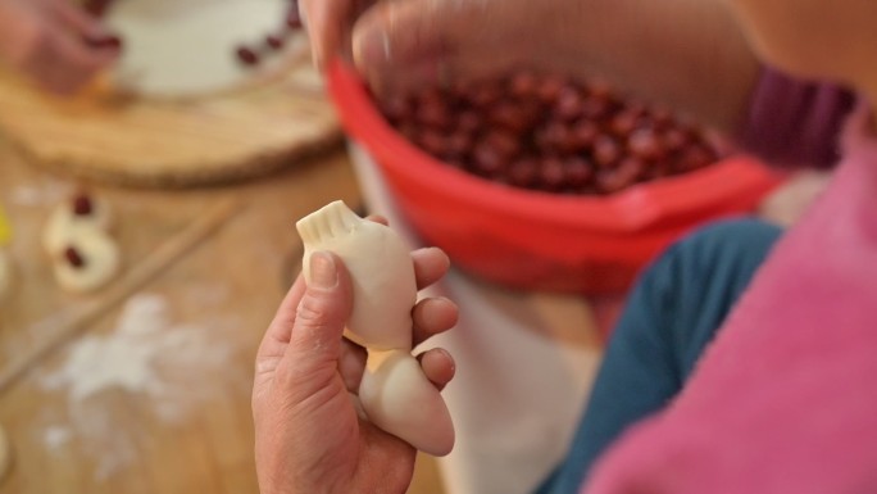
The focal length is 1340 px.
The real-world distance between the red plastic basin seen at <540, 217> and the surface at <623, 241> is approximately 80 millimeters.
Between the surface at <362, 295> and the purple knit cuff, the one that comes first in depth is the surface at <362, 295>.
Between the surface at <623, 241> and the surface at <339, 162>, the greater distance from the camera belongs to the surface at <339, 162>.
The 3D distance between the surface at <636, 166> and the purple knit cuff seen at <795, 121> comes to 191 millimeters.
